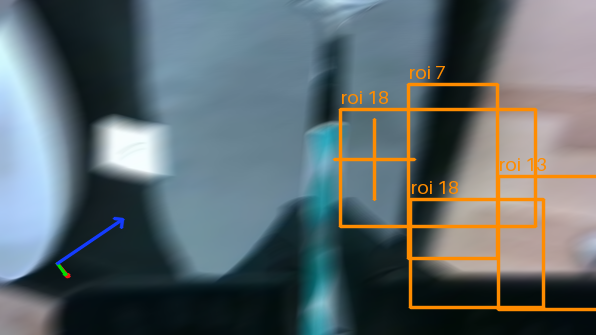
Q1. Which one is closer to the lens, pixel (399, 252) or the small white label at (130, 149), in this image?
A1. The nearer one is pixel (399, 252).

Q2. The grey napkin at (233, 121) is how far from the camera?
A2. Looks like 14.1 cm.

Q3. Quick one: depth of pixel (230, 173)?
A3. I'd say 15.0 cm.

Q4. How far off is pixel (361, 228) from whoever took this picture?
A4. Roughly 8.3 cm from the viewpoint.

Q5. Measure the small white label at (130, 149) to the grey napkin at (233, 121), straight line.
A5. I get 5.7 cm.

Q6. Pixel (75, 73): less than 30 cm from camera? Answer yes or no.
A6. Yes.

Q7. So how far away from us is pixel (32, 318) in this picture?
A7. Around 28.3 cm.

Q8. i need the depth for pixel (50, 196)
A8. It's about 19.8 cm away.

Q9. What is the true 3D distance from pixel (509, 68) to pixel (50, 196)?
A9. Approximately 26.6 cm.

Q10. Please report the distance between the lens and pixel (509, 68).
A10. It's about 11.9 cm away.

